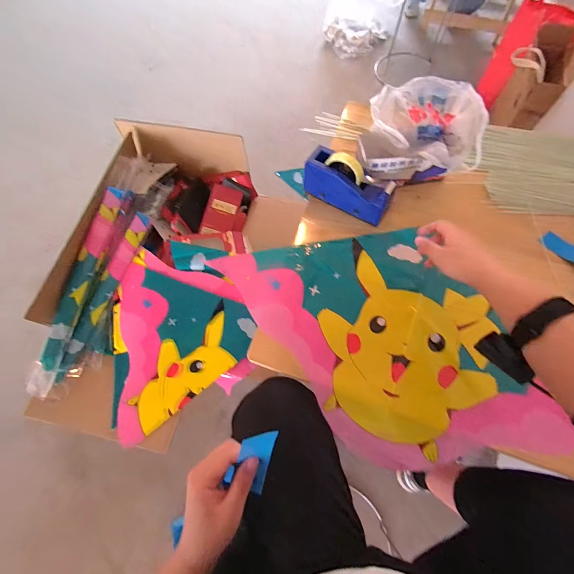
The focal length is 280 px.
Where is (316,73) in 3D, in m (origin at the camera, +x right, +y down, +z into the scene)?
(0.182, -1.323, 1.762)

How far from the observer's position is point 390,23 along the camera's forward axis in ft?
5.86

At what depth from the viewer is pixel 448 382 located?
53.6 centimetres

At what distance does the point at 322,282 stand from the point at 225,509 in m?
0.43

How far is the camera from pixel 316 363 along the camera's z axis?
56.4 centimetres

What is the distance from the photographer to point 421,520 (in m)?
0.84

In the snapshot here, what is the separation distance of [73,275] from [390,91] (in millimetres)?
926

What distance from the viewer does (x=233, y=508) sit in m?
0.33

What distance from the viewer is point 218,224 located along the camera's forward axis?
3.108ft

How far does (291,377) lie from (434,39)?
2.15m

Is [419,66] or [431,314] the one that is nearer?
[431,314]

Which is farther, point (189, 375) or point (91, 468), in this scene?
point (91, 468)

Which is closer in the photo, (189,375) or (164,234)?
(189,375)

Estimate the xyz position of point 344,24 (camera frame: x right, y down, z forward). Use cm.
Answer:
(36.1, -165.0, 178.8)

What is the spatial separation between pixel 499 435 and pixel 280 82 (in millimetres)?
2011

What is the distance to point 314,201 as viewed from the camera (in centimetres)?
71.2

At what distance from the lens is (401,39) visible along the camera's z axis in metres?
1.87

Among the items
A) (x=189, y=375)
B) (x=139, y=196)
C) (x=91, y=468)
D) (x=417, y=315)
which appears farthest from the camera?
(x=91, y=468)

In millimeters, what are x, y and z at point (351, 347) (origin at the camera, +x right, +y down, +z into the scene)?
(128, 120, 566)

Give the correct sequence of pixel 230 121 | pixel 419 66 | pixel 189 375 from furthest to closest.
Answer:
pixel 419 66, pixel 230 121, pixel 189 375

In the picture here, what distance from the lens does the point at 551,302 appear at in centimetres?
33.3

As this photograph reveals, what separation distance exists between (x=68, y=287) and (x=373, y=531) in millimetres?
1088

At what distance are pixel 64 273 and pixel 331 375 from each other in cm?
74.3
